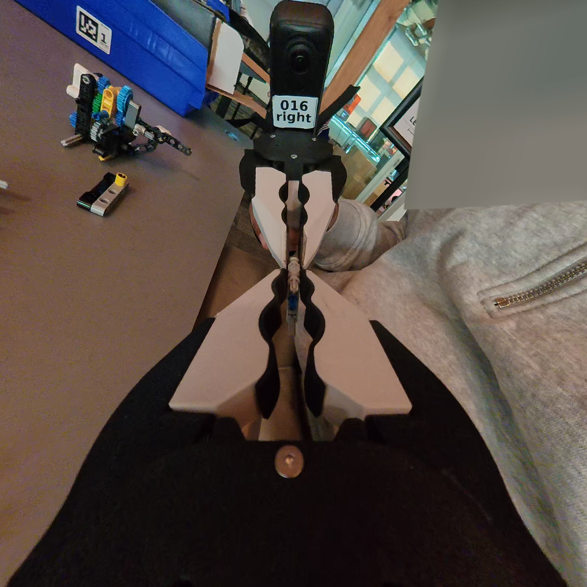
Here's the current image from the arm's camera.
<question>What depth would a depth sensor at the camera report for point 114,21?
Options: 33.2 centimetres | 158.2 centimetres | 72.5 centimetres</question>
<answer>33.2 centimetres</answer>
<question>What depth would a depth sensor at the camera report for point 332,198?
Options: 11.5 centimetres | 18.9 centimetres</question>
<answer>18.9 centimetres</answer>
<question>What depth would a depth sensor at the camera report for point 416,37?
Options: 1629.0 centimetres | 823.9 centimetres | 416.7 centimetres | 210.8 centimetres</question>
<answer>416.7 centimetres</answer>
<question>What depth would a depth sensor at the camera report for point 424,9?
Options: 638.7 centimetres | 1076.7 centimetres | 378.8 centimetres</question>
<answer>378.8 centimetres</answer>
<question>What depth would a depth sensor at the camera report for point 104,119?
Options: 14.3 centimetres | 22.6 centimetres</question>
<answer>22.6 centimetres</answer>
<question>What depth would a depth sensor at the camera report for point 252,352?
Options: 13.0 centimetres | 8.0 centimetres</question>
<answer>8.0 centimetres</answer>
